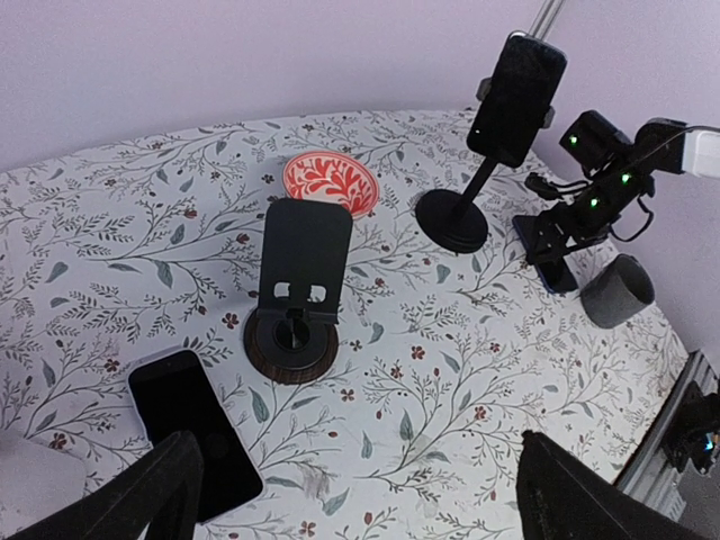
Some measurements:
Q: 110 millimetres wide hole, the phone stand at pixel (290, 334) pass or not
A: yep
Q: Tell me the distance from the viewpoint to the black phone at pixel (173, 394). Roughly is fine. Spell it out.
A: two hundred ninety-five millimetres
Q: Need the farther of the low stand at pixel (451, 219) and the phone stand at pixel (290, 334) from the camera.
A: the low stand
